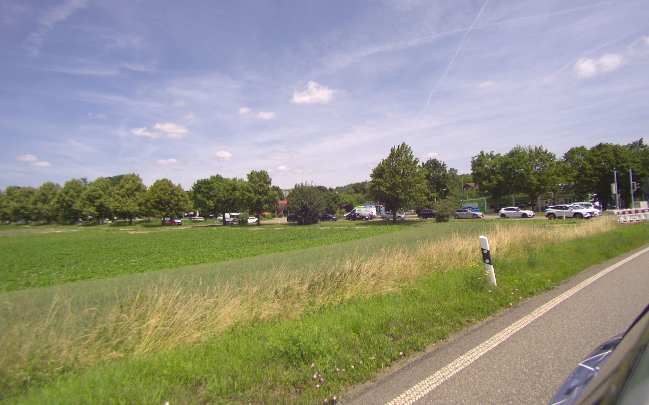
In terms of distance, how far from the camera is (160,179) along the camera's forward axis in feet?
235

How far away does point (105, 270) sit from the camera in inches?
680

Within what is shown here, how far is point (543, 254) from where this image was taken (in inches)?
367

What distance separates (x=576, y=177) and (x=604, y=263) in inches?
2400

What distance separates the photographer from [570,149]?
6163 cm

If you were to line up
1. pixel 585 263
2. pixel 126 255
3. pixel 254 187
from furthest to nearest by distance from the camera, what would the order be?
1. pixel 254 187
2. pixel 126 255
3. pixel 585 263

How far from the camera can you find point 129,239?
3586 centimetres

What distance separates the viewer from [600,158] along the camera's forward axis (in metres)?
57.3

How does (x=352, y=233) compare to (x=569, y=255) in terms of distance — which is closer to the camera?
(x=569, y=255)

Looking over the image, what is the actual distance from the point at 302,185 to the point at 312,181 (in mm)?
1912

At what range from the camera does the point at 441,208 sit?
44.0m

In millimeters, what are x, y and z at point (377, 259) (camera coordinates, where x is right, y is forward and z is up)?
(2634, 15466, -2691)

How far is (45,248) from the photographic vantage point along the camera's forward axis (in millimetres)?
30565

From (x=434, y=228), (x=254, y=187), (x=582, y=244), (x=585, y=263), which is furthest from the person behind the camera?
(x=254, y=187)

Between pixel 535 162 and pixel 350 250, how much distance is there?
6100cm

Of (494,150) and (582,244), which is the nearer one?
(582,244)

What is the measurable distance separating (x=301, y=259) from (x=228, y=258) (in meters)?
6.07

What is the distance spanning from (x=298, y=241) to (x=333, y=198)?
49863 mm

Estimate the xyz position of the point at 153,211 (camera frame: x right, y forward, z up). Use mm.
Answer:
(-33532, 67382, -2446)

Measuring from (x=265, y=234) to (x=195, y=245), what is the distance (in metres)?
8.85

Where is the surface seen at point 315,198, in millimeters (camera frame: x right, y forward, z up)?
(-717, 56746, -26)

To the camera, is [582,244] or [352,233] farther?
[352,233]

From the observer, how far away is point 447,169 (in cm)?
6743
